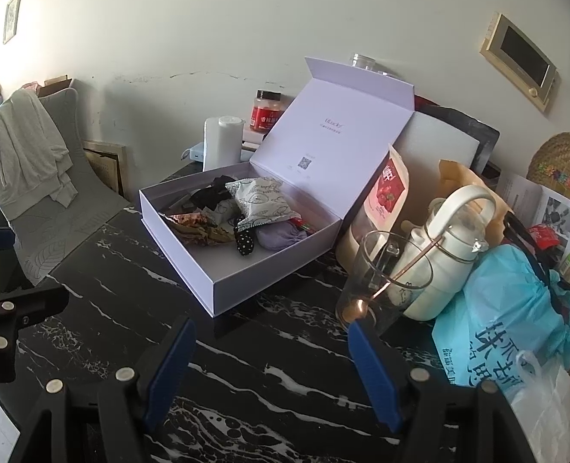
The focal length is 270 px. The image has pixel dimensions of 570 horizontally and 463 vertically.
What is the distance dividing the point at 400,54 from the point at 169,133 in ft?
2.365

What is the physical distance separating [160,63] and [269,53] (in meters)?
0.362

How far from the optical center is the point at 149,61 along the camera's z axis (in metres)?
0.639

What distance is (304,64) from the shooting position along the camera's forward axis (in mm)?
563

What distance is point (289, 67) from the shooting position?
22.72 inches

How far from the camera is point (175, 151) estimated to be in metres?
0.801

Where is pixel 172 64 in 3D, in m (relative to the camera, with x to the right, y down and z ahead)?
(-0.331, -0.519, 0.634)

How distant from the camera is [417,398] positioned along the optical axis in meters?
0.061

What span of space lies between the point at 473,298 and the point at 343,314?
16.1cm

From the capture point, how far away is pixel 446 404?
0.054 meters

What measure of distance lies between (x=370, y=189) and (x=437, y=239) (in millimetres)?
150

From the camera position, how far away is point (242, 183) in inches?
15.24

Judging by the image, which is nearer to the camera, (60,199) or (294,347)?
(294,347)

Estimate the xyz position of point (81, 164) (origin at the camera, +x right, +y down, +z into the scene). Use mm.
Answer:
(-763, -273, 761)

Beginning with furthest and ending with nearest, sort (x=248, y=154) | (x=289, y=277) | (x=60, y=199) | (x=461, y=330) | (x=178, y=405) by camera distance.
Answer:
(x=60, y=199)
(x=248, y=154)
(x=289, y=277)
(x=461, y=330)
(x=178, y=405)

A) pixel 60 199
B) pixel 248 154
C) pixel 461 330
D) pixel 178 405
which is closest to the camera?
pixel 178 405

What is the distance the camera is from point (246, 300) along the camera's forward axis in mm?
313

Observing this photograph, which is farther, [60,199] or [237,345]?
[60,199]

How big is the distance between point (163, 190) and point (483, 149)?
52.6 cm

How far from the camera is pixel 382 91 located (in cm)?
38.1

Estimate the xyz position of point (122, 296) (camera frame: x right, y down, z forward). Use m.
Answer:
(-0.200, 0.078, 0.273)

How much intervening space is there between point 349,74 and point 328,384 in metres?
0.472
